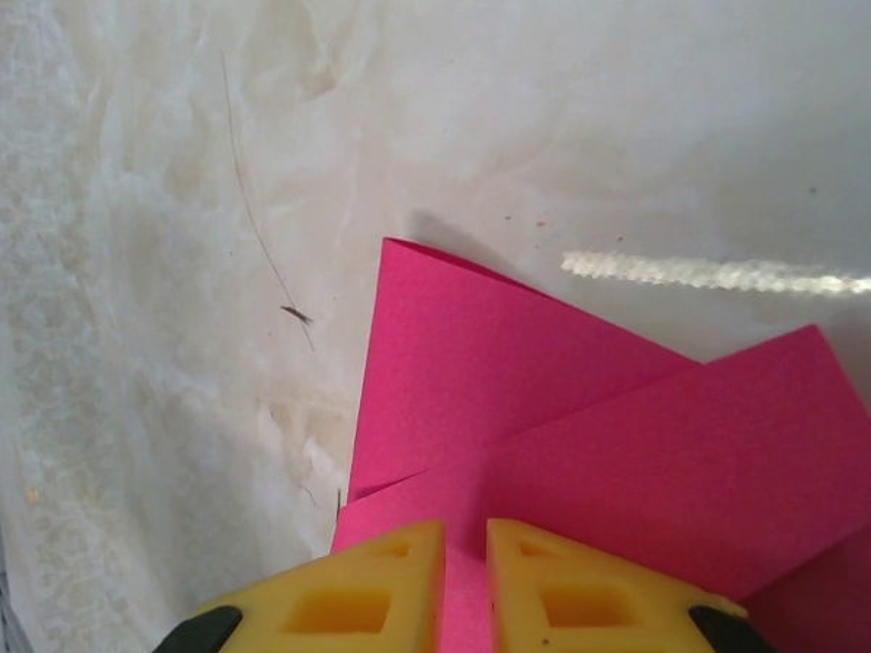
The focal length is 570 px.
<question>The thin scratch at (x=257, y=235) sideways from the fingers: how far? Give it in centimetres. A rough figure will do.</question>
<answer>5 cm to the left</answer>
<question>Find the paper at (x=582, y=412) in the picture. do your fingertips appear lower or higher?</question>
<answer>lower</answer>
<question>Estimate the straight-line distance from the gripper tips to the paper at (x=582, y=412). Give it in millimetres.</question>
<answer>34 mm</answer>
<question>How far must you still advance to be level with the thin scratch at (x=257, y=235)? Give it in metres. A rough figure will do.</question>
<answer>0.06 m</answer>
